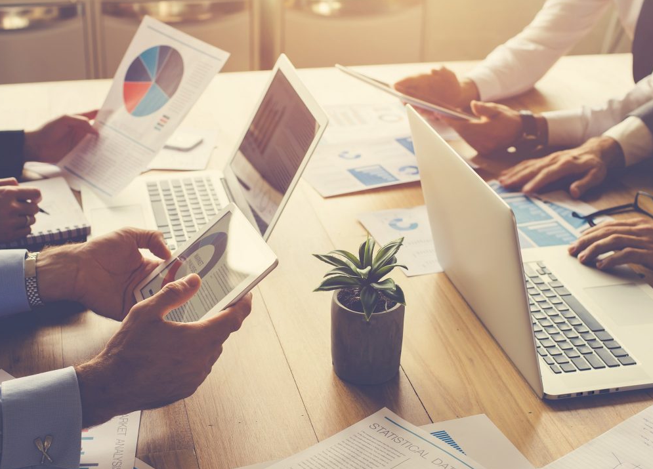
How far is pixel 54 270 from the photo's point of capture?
108 cm

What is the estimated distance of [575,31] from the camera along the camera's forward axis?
1986 mm

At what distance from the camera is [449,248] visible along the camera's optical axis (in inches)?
44.1

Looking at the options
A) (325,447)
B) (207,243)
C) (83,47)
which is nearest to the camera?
(325,447)

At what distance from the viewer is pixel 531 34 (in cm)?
197

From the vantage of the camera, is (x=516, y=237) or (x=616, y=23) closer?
(x=516, y=237)

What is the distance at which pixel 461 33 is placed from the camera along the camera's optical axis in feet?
12.5

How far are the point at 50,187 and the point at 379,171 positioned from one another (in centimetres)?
64

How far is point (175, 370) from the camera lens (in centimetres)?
86

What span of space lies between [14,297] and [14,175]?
18.7 inches

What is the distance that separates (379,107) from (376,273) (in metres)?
1.01

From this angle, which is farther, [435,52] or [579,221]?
[435,52]

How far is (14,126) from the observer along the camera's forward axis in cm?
164

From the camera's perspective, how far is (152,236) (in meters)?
1.13

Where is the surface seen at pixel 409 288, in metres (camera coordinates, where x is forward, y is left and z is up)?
(1.14, -0.13, -0.08)

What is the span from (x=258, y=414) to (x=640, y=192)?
842 mm

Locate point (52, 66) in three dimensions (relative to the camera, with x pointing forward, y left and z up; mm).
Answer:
(2875, 1050, 645)

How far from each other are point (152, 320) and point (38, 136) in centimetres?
77

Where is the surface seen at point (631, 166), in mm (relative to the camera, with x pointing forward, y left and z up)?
(1558, -640, 142)

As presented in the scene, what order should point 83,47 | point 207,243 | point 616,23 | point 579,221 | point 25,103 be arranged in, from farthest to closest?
point 616,23 > point 83,47 > point 25,103 > point 579,221 > point 207,243

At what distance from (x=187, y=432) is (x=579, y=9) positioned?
5.29 ft

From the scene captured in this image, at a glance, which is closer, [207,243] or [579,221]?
[207,243]

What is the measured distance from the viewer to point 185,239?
126cm
